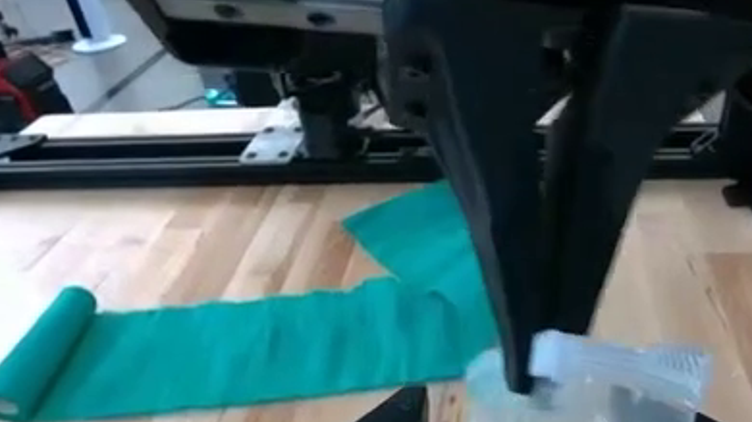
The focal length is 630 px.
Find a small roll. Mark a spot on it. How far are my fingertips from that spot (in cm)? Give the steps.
Where the fingertips would meet: at (513, 410), depth ≈ 11.0 cm
Small roll: at (8, 395), depth ≈ 36.2 cm
Ahead = object depth - fingertip depth = 36.2 - 11.0 = 25.2 cm
Right of the fingertips ≈ -27.2 cm
Down from the fingertips ≈ 3.7 cm
Total distance = √(ahead² + right² + down²) = √(25.2² + (-27.2)² + 3.7²) = 37.3 cm
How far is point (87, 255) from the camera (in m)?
0.51
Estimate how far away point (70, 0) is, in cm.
328.3
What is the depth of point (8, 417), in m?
0.37
